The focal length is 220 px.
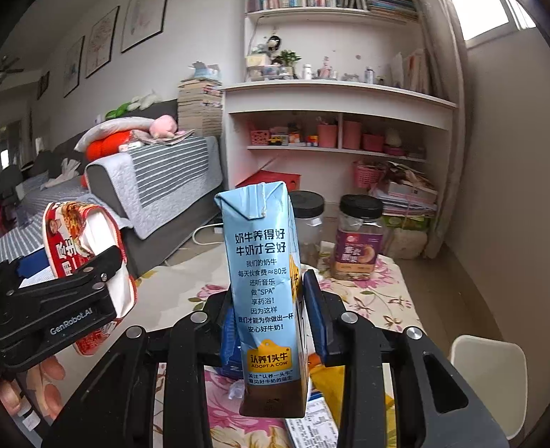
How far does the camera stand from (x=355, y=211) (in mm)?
395

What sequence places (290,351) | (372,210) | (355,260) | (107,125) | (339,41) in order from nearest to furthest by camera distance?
1. (290,351)
2. (372,210)
3. (355,260)
4. (107,125)
5. (339,41)

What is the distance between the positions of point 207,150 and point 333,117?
2.241ft

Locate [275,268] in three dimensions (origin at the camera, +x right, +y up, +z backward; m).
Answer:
(0.000, -0.017, -0.083)

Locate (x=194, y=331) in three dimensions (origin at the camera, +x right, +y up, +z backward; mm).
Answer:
(-29, -39, -68)

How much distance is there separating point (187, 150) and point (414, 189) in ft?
3.434

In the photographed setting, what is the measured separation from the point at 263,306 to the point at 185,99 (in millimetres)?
1227

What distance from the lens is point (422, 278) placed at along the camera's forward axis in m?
0.786

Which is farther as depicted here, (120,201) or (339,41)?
(339,41)

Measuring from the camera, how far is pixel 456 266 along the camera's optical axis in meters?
0.725

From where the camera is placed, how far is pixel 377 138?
3.203 feet

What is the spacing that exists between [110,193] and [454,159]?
4.324ft

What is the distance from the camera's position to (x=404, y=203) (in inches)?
32.80

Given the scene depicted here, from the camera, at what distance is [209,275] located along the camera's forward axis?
1.594ft

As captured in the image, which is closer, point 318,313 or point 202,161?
point 318,313

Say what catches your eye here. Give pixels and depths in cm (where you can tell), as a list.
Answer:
- noodle bowl (88, 246)
- white printed slip (311, 431)
- yellow packet (332, 381): 22.6 cm
- crumpled blue wrapper (233, 367): 25.0 cm
- tall light-blue milk carton (265, 282): 8.2 cm

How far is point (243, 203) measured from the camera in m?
0.088

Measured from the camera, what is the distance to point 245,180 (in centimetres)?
110.8
